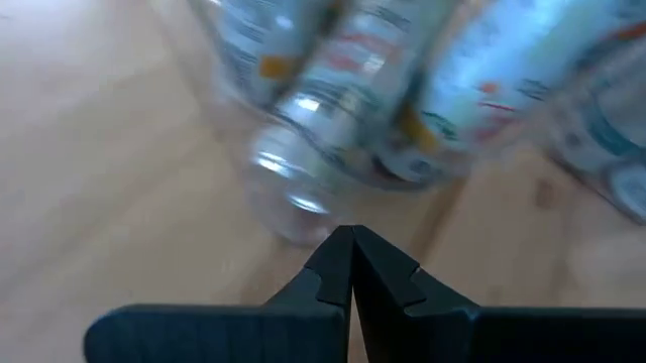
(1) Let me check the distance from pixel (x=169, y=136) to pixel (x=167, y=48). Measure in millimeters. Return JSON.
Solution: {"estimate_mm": 70}
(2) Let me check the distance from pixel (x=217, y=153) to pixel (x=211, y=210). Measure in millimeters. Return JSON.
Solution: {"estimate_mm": 37}
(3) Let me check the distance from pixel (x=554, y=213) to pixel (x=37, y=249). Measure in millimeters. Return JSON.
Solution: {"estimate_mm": 345}
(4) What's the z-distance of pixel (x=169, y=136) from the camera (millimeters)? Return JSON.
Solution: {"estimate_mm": 193}
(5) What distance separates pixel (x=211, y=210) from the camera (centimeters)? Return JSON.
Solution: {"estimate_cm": 18.2}
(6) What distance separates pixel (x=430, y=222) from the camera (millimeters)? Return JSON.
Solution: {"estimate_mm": 225}
